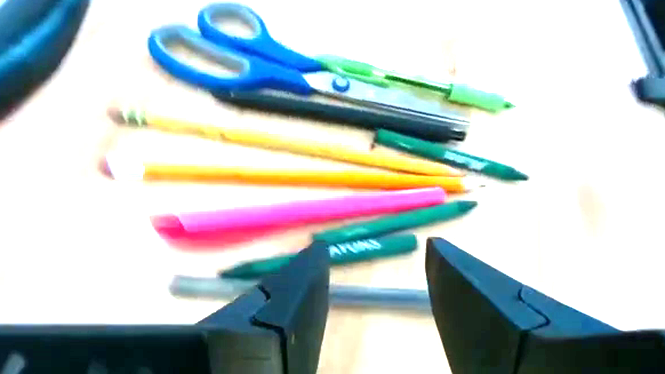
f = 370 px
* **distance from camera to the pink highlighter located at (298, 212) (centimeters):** 17.2
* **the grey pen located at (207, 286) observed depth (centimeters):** 15.2
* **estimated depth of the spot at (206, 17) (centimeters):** 24.1
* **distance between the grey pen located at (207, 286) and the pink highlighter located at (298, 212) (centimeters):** 5.0
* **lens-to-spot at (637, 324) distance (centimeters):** 16.4
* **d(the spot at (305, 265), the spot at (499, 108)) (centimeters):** 19.7
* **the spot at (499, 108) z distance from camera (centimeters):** 23.2
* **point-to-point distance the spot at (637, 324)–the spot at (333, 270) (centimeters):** 14.4
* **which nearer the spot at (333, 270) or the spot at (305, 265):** spot at (305, 265)
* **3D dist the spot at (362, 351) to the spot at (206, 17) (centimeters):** 21.9
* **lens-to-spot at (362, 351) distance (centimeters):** 14.6
